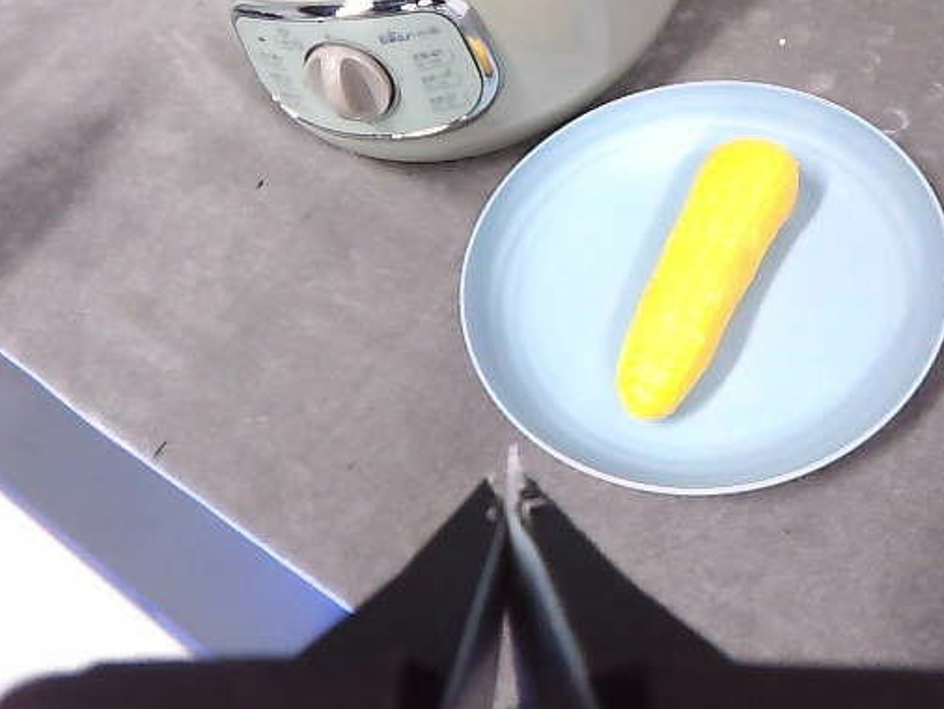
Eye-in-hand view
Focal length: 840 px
[request] Check whether the corn measures more than 1.8 cm from side to side.
[reply] yep
[request] Estimate the actual length of the corn.
[reply] 12.9 cm
[request] What is the depth value of the corn?
[reply] 34.1 cm
